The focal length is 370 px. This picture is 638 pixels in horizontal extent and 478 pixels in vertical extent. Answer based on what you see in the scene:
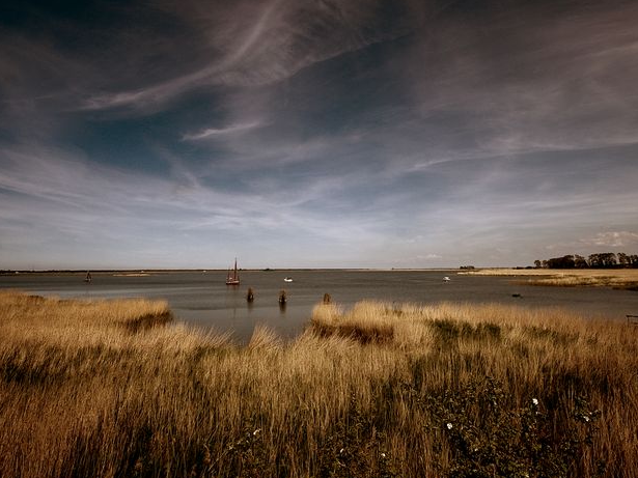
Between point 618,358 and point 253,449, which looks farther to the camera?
point 618,358

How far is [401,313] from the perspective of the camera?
17.6 metres

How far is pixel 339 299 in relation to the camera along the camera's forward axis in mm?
39311

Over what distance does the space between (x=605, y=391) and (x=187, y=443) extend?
652 cm

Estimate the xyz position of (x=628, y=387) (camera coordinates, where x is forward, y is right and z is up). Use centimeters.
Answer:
(613, 497, -237)

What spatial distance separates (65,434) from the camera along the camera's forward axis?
4.14m

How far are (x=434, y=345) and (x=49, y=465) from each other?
8.95m

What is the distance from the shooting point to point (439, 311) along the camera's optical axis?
17.4 m

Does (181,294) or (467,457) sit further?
(181,294)

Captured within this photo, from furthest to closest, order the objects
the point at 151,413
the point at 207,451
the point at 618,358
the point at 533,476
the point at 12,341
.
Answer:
the point at 12,341 → the point at 618,358 → the point at 151,413 → the point at 207,451 → the point at 533,476

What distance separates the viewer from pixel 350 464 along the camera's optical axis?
3518 mm

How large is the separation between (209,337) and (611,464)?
11080 millimetres

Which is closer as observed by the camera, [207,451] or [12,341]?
[207,451]

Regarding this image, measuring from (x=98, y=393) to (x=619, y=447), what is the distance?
679 centimetres

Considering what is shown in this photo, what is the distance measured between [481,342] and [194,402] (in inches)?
321

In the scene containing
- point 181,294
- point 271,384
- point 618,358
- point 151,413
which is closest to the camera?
point 151,413

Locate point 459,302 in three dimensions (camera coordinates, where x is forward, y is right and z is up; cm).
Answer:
(3255, 1218, -544)

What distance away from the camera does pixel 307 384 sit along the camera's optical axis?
20.1ft

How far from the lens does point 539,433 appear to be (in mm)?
3789

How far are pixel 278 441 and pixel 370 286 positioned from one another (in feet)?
211

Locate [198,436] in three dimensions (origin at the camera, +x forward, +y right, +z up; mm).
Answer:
(4606, -1482, -2406)

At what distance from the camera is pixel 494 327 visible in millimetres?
13763

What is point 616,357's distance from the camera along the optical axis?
311 inches
